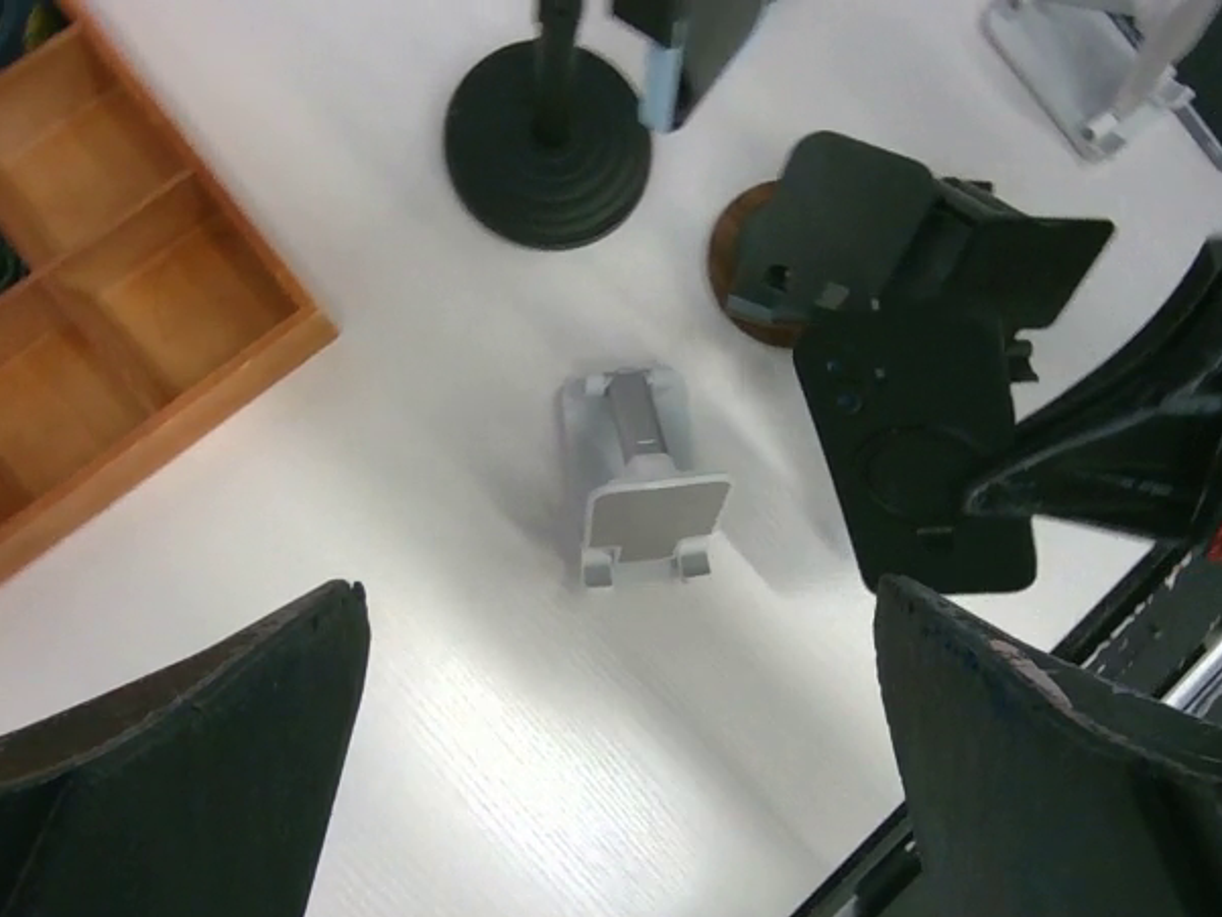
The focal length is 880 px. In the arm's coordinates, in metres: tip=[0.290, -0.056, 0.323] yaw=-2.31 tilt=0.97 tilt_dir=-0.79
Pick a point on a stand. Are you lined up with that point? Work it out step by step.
Stand: pixel (545, 131)
Going straight down, the gripper lands at: (577, 578)
Error right in the picture ~ -0.016 m
Error up in the picture ~ 0.226 m
Picture right, in the arm's axes = (cos(yaw), sin(yaw)) = (cos(-2.31), sin(-2.31)) = (-0.674, -0.739)
Picture up, in the arm's axes = (-sin(yaw), cos(yaw)) = (0.739, -0.674)
Move = error right * picture right + error up * picture up = -0.016 * (-0.674, -0.739) + 0.226 * (0.739, -0.674) = (0.178, -0.141) m
Target = tip + move = (0.290, -0.056) + (0.178, -0.141) = (0.468, -0.197) m
Length of the move = sqrt(0.178**2 + (-0.141)**2) = 0.227 m
Lined up (within 0.02 m)? 0.227 >= 0.02, so no
